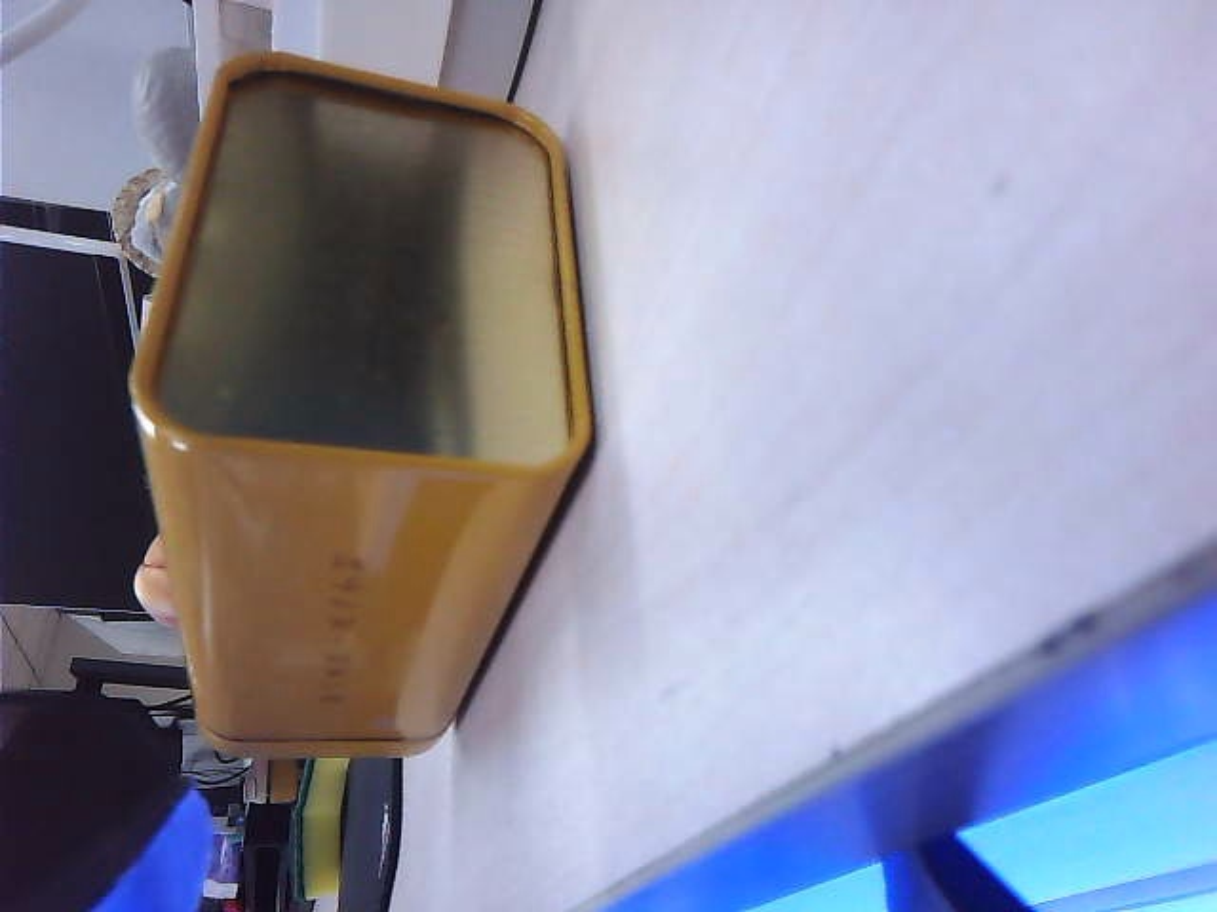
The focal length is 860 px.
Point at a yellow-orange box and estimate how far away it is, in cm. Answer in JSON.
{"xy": [364, 398], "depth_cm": 11.8}
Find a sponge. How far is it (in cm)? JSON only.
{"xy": [322, 829], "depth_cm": 63.7}
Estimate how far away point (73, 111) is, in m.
0.669
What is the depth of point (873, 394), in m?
0.062
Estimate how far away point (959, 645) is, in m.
0.051
